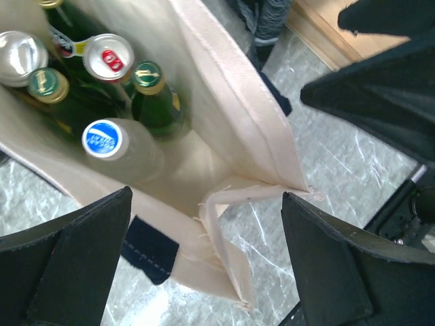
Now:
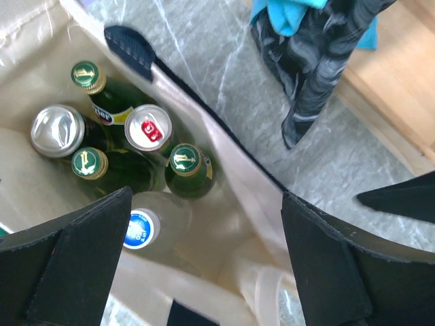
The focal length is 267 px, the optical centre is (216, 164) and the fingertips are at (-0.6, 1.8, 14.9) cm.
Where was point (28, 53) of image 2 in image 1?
out of view
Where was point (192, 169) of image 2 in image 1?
[156, 84]
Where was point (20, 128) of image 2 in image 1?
out of view
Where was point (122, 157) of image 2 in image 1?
[85, 91]
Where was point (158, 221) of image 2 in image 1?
[126, 136]
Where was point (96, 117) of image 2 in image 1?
[56, 48]
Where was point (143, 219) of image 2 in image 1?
[110, 127]
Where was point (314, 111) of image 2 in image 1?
[274, 32]
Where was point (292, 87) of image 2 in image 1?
[253, 19]
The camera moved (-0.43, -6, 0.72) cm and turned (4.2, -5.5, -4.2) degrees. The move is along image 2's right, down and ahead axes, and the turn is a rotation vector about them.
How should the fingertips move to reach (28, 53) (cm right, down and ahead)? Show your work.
Same point in image 1: out of view, so can't triangulate
Depth by eye ≈ 21.8 cm
Right of the camera ≈ -15.6 cm
Down from the camera ≈ -9.2 cm
Offset = (right, down, depth) − fingertips = (-15.6, -9.2, 21.8) − (-0.6, 1.8, 14.9) = (-15.0, -11.0, 6.9) cm
Would closing now pinch that exact spot? no
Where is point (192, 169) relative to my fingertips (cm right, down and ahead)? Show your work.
Same point in image 1: (156, 84)
Lens distortion: small
Without the rotation = (156, 84) rotated by (-4.2, 5.5, 4.2) degrees = (188, 103)
Shift in y = 103 − 169 = -66 px
Pixels from centre = 103 − 164 = -61 px
Depth = (focal length × move down − pixels from centre × move ahead) / shift = (267 × (-6) − (-61) × 0.72) / (-66) = (-1602 − (-43.92)) / (-66) = -1558.08 / (-66) = 23.6 cm
Right of the camera = (x − centre x) × depth / focal length = (192 − 216) × 23.6 / 267 = -2.1 cm
Down from the camera = (y − centre y) × depth / focal length = (169 − 164) × 23.6 / 267 = 0.4 cm
Offset = (right, down, depth) − fingertips = (-2.1, 0.4, 23.6) − (-0.6, 1.8, 14.9) = (-1.5, -1.4, 8.7) cm
Would closing now pinch that exact spot? no
